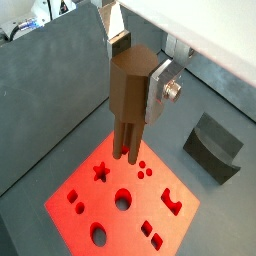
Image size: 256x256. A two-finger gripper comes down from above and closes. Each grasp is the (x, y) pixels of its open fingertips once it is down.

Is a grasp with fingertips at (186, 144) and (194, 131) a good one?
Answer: No

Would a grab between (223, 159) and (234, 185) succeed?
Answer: Yes

